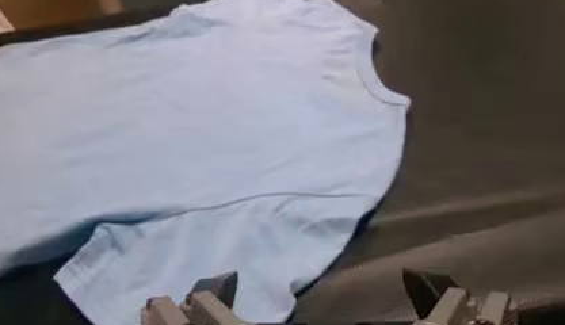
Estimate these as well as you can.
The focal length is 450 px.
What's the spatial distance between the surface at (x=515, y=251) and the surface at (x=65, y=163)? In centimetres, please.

36.3 cm

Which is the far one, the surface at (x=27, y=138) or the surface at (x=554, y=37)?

The surface at (x=554, y=37)

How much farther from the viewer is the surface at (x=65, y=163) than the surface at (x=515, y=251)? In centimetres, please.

10.0 cm

